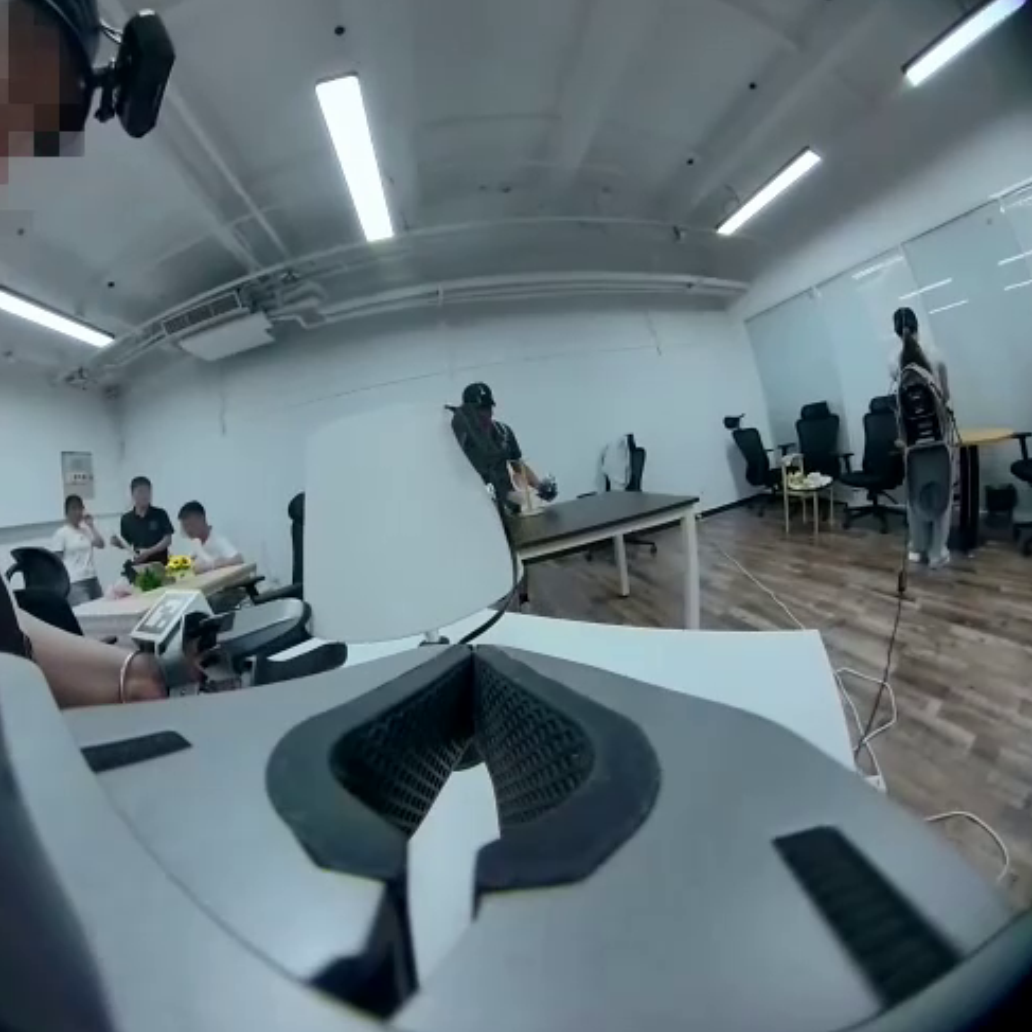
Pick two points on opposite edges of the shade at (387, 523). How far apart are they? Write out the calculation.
Real size ≈ 16.8 cm
Edge pixels: (306, 545), (490, 497)
Apparent size = √((490 - 306)² + (545 - 497)²) = 190 px
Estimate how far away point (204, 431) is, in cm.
304.8
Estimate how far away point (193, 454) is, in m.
3.040
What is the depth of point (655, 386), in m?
3.290
